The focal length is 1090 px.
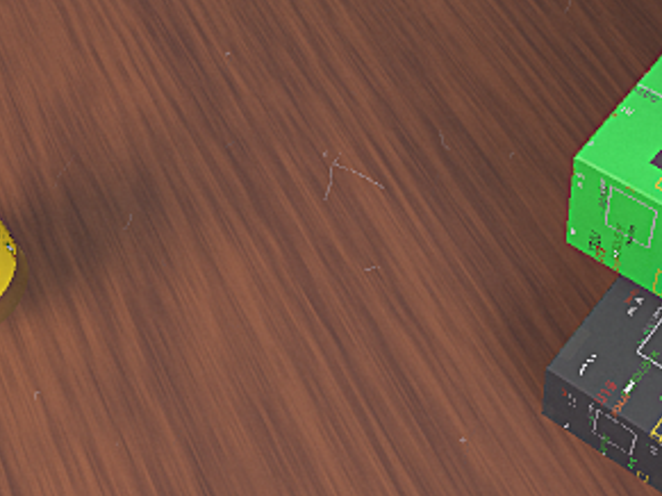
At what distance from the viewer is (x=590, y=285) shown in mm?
469

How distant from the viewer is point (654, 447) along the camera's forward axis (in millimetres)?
391

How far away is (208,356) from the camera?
18.77 inches

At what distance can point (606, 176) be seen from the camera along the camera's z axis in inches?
14.35

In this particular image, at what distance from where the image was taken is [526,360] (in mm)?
455

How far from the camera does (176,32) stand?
57.8 cm
